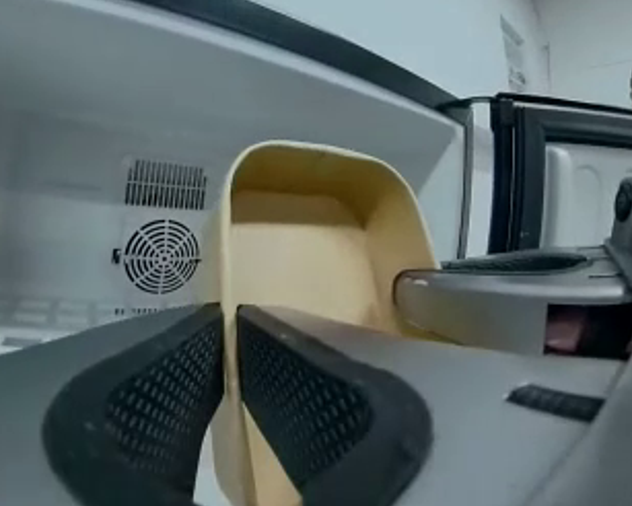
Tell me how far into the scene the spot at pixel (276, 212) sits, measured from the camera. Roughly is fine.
15 centimetres

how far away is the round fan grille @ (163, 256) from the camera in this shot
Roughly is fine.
30 centimetres

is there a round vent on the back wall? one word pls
Yes

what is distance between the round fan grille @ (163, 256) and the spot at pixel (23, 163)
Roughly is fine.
17 centimetres

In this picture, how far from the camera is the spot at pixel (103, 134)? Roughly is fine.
24 centimetres

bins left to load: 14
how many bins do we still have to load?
There are 14 bins left to load.

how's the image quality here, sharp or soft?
It's a bit soft and low-res, but the main shapes are easy to make out.

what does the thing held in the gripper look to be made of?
Smooth plastic, by the look of it

